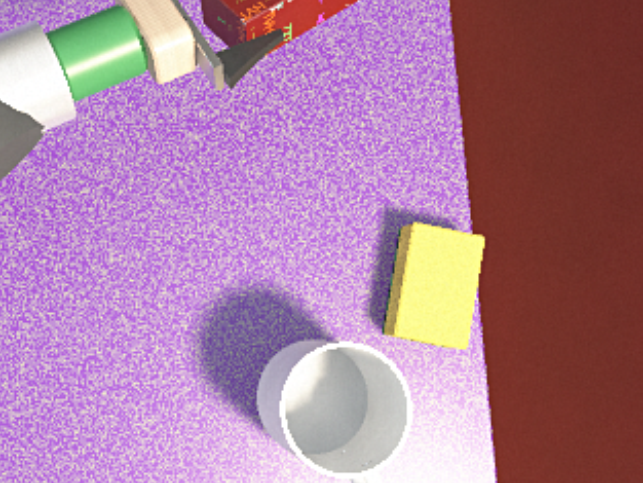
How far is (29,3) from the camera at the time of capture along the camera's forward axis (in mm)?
810

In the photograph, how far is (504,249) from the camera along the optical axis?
163.4 cm

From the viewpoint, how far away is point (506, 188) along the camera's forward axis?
160.7 cm

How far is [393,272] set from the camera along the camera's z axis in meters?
0.846

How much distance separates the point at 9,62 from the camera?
560 mm

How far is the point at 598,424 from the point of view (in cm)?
137.5

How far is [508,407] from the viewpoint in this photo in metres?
1.667

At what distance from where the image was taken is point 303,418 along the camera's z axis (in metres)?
0.824

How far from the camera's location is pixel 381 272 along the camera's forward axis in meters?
0.850
